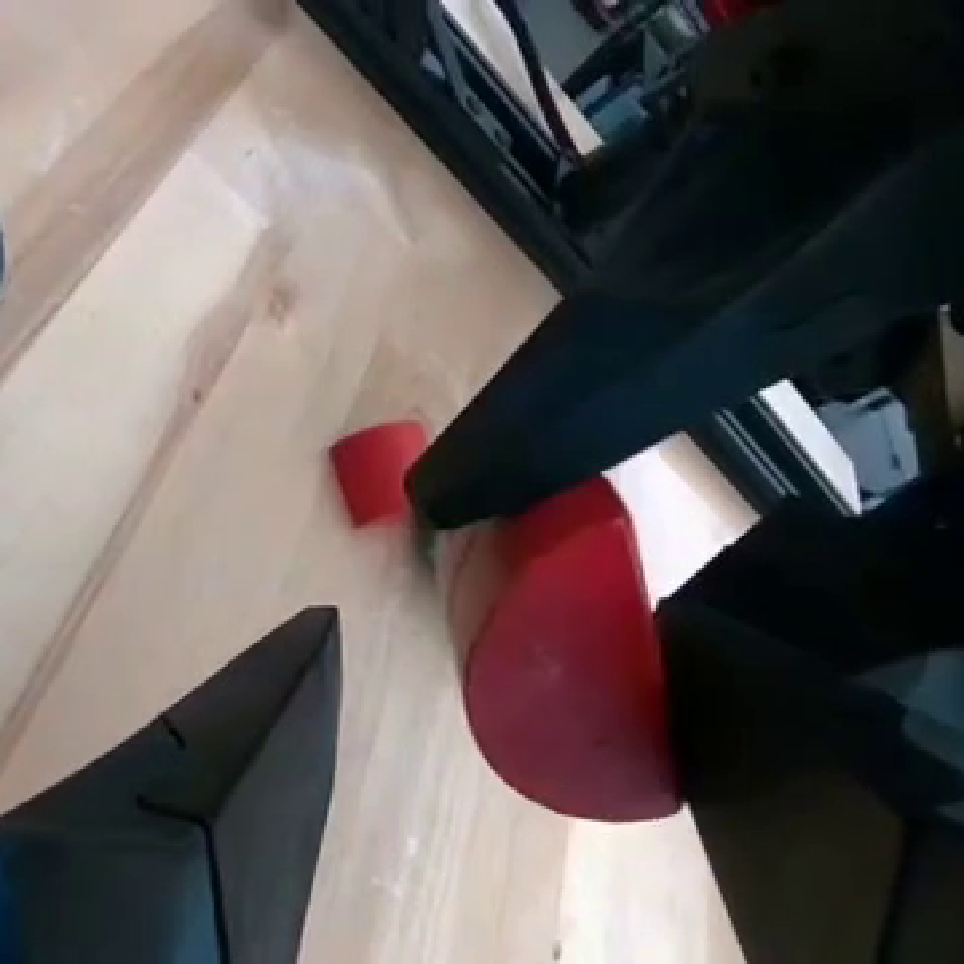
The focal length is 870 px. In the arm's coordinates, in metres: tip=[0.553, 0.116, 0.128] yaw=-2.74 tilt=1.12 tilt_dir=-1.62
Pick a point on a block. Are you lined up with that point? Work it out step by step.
Block: pixel (563, 657)
Going straight down, the gripper lands at: (58, 810)
Offset right in the picture ≈ -0.002 m
Offset up in the picture ≈ -0.008 m (measured parallel to the ground, though from here the point appears above the landing spot)
Picture right, in the arm's axes = (cos(yaw), sin(yaw)) = (cos(-2.74), sin(-2.74)) = (-0.920, -0.391)
Picture up, in the arm's axes = (-sin(yaw), cos(yaw)) = (0.391, -0.920)
Move = offset right × picture right + offset up × picture up = -0.002 × (-0.920, -0.391) + (-0.008) × (0.391, -0.920) = (-0.001, 0.008) m
Target = tip + move = (0.553, 0.116) + (-0.001, 0.008) = (0.552, 0.124) m
Length of the move = √((-0.001)² + 0.008²) = 0.008 m
Lined up (within 0.02 m)? 0.008 < 0.02, so yes
